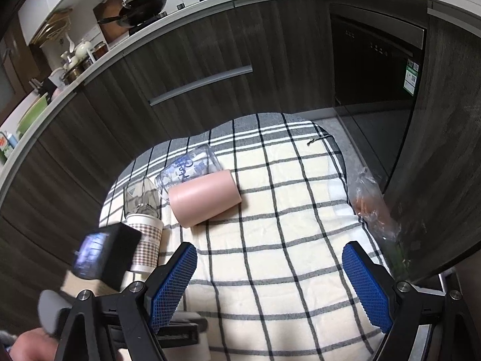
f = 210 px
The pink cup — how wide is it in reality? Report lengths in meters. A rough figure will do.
0.07 m
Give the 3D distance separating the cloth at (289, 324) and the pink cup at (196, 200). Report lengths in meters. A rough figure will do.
0.22 m
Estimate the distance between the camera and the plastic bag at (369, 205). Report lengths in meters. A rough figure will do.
0.66 m
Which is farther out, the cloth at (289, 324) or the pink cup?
The pink cup
